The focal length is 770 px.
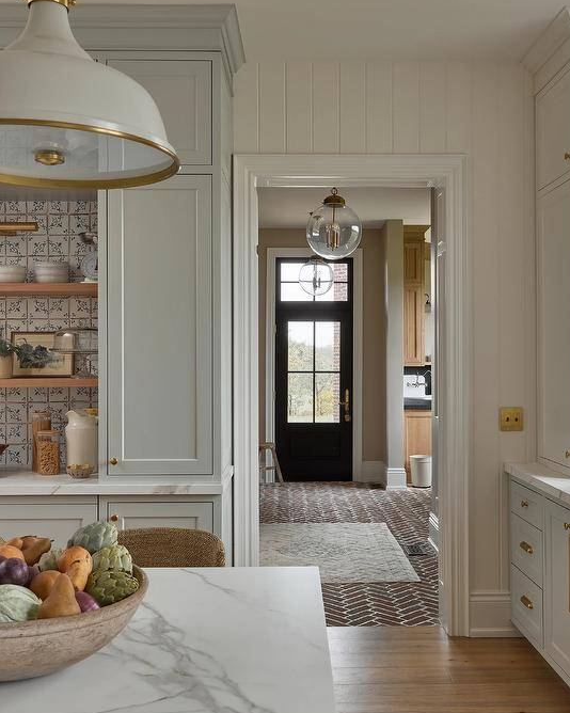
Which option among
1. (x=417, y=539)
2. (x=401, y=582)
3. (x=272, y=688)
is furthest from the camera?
(x=417, y=539)

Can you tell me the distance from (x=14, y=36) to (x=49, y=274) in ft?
3.27

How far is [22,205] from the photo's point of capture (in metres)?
3.66

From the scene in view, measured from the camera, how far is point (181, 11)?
3.13m

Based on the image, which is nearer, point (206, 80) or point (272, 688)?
point (272, 688)

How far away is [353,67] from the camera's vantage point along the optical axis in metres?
3.71

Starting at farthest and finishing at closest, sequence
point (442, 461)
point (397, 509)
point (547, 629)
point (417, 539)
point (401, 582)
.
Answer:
point (397, 509) → point (417, 539) → point (401, 582) → point (442, 461) → point (547, 629)

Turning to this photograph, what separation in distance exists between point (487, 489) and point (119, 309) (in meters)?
1.95

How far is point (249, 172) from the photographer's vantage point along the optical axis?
3695 mm

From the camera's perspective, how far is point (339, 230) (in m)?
4.78

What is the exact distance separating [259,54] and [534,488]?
233 cm

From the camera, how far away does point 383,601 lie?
14.1 ft

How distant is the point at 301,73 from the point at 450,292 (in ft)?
4.20

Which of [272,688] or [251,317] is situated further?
[251,317]

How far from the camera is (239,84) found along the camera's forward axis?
370 centimetres

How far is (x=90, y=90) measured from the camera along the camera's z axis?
51.4 inches

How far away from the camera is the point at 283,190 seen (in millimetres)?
6728

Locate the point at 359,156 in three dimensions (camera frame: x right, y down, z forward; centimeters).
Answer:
(36, -96, 369)

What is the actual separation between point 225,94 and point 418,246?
5.53m

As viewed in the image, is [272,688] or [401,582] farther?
[401,582]

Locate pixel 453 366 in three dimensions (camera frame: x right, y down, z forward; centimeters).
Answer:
(81, 5, 373)

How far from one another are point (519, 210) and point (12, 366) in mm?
2512

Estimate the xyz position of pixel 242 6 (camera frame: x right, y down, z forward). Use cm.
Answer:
(-17, -142, 313)
